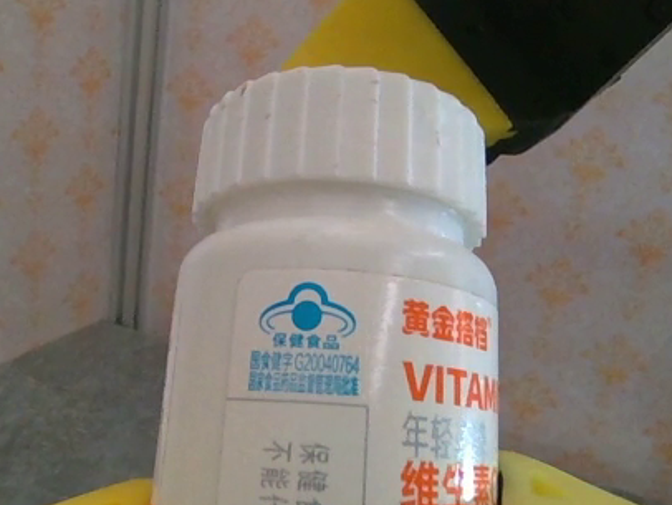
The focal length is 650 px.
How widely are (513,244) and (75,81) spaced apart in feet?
1.55

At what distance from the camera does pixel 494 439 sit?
0.08 metres

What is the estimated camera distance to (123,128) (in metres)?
0.73

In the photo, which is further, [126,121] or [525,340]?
[126,121]

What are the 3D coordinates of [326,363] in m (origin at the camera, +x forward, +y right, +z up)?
(0.065, -0.001, -0.011)

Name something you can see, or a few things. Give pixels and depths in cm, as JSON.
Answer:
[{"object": "ribbed cap", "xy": [341, 154], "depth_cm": 7.4}]

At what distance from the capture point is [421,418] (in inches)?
2.60

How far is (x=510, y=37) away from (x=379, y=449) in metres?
0.14

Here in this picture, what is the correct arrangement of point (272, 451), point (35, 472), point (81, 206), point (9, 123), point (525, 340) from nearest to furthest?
point (272, 451) < point (35, 472) < point (9, 123) < point (525, 340) < point (81, 206)

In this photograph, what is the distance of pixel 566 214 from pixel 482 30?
485mm

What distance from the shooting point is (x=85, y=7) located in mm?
645

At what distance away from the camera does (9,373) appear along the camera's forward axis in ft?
2.03

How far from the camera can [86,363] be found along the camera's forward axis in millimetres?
662

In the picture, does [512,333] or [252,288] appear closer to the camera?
[252,288]

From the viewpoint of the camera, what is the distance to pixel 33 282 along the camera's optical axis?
667 mm

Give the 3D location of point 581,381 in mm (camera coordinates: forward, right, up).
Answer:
(649, 243, -128)

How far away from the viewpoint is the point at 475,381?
0.235 feet
